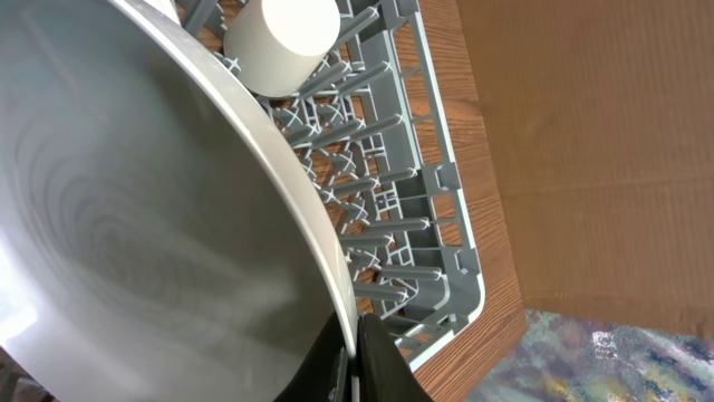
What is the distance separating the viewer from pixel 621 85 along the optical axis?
47.7 centimetres

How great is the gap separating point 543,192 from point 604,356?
0.933 ft

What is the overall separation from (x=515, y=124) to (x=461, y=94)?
0.333 ft

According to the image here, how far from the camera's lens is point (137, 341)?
0.141m

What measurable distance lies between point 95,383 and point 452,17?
645 millimetres

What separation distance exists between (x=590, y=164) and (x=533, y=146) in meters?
0.085

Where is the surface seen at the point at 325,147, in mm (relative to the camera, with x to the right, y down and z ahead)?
(-30, -55, 384)

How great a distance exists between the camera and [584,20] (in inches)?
19.33

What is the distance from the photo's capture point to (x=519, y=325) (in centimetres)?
63.6

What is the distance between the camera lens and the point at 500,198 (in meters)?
0.633

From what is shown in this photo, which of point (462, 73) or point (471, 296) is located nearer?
point (471, 296)

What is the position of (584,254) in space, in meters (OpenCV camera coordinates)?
(0.359, 0.085, 0.561)

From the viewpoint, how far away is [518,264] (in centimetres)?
64.1

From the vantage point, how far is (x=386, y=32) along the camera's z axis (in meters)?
0.396

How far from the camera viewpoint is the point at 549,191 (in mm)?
575

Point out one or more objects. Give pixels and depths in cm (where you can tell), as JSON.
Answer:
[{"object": "cup", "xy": [281, 46], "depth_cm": 24.3}, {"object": "white bowl", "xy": [135, 225]}]

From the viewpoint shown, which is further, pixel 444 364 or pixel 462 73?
pixel 462 73

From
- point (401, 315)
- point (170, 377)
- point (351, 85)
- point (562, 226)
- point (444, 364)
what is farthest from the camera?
point (562, 226)
